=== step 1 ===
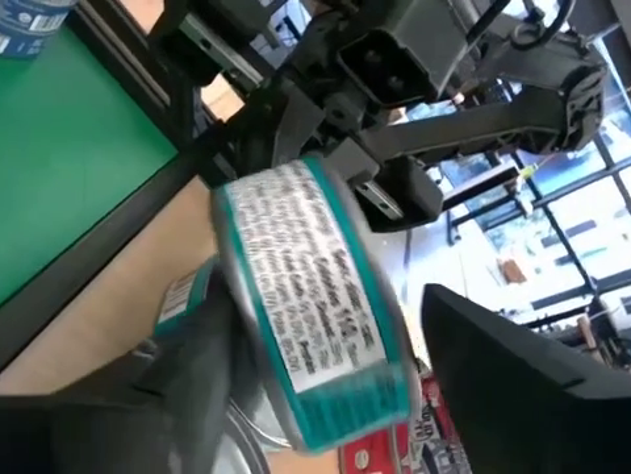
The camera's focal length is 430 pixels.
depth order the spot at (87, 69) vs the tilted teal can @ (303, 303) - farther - The spot at (87, 69)
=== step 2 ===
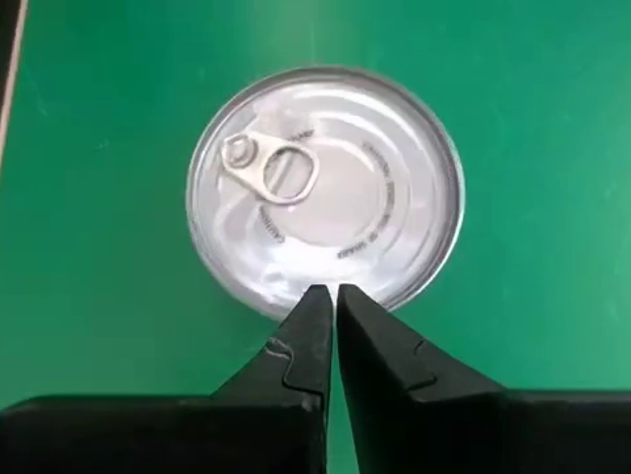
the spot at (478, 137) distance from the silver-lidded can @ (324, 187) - 0.078 m
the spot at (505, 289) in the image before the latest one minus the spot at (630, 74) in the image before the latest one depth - 0.698 m
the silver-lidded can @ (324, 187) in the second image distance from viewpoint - 0.142 m
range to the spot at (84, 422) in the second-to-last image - 0.039 m
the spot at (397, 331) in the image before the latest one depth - 0.094 m
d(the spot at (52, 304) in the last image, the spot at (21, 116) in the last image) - 0.085 m
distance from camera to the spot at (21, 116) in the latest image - 0.179 m
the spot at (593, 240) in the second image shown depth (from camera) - 0.168 m
